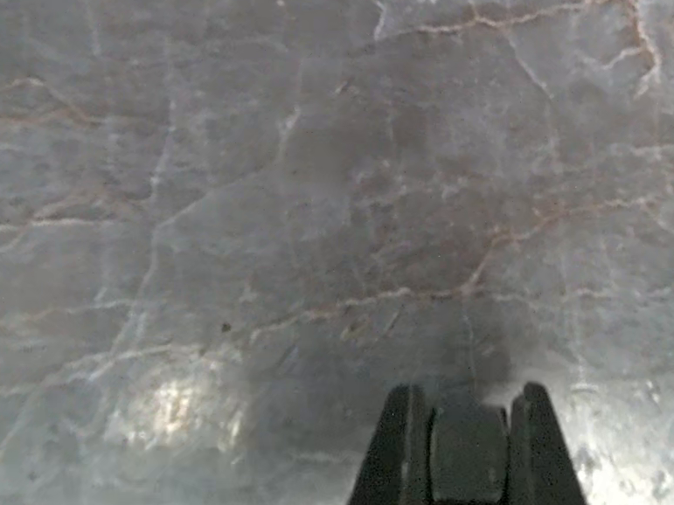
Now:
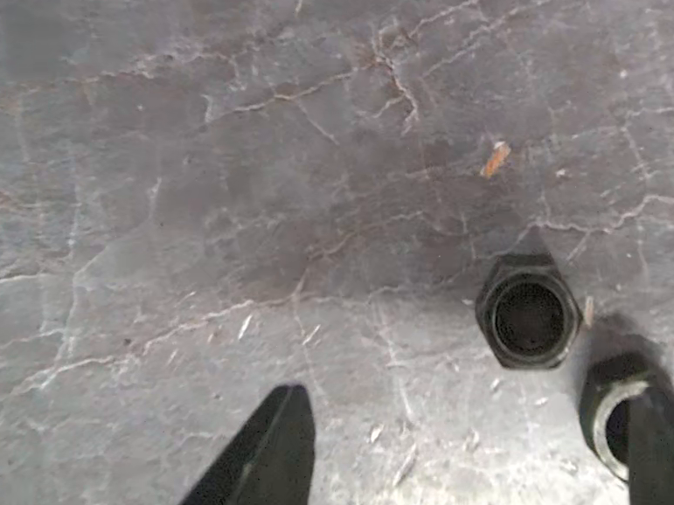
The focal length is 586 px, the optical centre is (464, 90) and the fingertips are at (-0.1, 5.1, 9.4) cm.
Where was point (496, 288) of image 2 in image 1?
out of view
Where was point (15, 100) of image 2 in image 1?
out of view
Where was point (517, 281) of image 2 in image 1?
out of view
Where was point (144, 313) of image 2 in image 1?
[255, 290]
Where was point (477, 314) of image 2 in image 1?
out of view
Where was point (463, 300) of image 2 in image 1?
out of view
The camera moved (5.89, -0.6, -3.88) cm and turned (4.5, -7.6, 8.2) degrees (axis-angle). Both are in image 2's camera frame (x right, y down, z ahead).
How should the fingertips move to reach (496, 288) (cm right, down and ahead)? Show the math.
In image 1: out of view, so can't triangulate
Estimated depth ≈ 12.5 cm
Right of the camera ≈ 0.7 cm
Down from the camera ≈ 4.0 cm
Offset = (right, down, depth) - fingertips = (0.7, 4.0, 12.5) - (-0.1, 5.1, 9.4) = (0.8, -1.1, 3.1) cm
Would the fingertips close on that exact spot? no
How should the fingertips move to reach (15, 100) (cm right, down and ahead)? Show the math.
In image 1: out of view, so can't triangulate
Estimated depth ≈ 14.0 cm
Right of the camera = (x - centre x) * depth / focal length = (15 - 464) * 14.0 / 586 = -10.7 cm
Down from the camera = (y - centre y) * depth / focal length = (100 - 90) * 14.0 / 586 = 0.2 cm
Offset = (right, down, depth) - fingertips = (-10.7, 0.2, 14.0) - (-0.1, 5.1, 9.4) = (-10.6, -4.9, 4.6) cm
Would the fingertips close on that exact spot? no
